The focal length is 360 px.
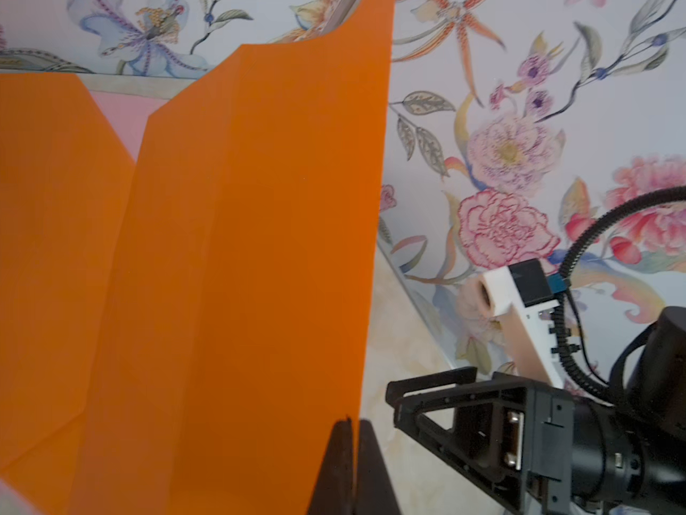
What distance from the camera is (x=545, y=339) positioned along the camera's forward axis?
0.825ft

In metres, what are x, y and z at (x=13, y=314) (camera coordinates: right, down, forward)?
(-0.253, 0.040, 0.285)

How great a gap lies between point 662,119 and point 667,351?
1.061ft

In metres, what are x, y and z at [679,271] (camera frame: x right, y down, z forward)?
(0.412, 0.015, 0.425)

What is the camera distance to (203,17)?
0.450 metres

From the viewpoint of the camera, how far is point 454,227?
0.590 metres

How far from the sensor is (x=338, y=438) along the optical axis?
0.287 feet

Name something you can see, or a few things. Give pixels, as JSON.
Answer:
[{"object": "upright orange sheet", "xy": [246, 260]}]

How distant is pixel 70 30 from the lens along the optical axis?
0.376 m

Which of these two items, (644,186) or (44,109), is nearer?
(44,109)

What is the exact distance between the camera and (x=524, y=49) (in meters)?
0.455

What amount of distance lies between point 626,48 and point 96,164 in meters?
0.594

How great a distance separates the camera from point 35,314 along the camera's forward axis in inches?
11.52

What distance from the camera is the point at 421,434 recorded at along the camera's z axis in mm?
223

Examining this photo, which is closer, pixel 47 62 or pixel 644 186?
pixel 47 62

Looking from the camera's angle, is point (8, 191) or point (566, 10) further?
point (566, 10)

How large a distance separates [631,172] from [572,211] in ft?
0.253

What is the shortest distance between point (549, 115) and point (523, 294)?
1.054 feet
